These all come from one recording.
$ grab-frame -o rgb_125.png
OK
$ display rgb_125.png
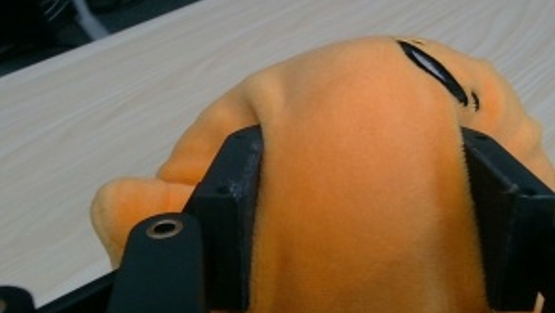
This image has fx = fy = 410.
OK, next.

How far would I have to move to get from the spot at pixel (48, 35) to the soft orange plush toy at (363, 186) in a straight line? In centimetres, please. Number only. 180.0
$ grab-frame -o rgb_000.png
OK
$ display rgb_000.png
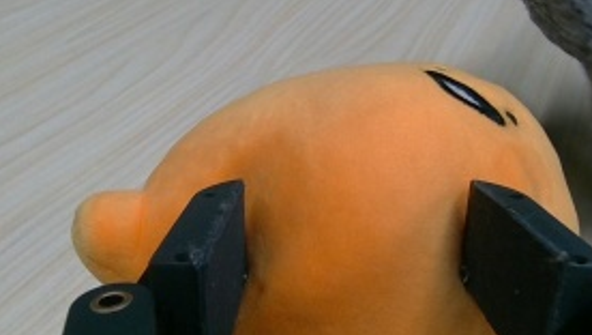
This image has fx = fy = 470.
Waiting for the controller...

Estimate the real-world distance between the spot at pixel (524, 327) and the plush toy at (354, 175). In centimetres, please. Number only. 3.9
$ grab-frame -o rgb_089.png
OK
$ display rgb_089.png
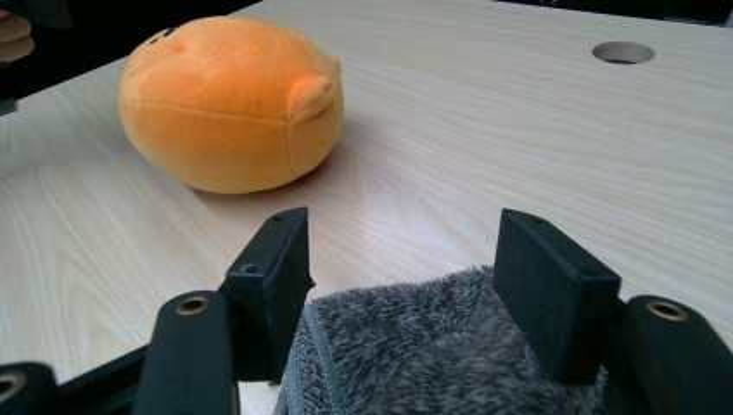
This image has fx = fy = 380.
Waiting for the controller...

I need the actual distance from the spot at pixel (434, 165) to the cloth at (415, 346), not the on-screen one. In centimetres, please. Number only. 14.6
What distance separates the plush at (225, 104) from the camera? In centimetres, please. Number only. 20.3
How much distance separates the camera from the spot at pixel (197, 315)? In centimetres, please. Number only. 6.2
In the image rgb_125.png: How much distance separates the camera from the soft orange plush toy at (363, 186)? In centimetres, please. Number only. 8.1
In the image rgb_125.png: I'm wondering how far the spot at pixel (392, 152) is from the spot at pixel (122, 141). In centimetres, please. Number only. 24.8
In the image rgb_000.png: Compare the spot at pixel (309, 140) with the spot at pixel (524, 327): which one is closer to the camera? spot at pixel (524, 327)
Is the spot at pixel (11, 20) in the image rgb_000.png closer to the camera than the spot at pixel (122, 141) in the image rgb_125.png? Nope.
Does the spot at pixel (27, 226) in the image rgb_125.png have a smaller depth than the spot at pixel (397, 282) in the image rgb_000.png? Nope.
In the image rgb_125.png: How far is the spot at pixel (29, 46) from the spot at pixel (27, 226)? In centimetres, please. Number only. 163.6
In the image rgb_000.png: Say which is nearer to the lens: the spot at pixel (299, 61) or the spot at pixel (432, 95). spot at pixel (432, 95)
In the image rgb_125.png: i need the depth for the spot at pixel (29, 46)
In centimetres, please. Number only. 161.6
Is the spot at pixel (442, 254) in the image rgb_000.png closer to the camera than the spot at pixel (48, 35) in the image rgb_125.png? Yep.
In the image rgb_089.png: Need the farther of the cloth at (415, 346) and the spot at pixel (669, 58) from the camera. spot at pixel (669, 58)
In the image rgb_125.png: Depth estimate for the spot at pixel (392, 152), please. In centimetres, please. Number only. 8.2
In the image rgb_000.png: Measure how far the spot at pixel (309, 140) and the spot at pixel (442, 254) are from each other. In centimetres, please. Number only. 3.5
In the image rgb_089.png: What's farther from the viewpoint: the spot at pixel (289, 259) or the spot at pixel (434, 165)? spot at pixel (434, 165)
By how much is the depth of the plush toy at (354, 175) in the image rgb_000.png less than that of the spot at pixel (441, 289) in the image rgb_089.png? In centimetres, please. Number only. 8.4
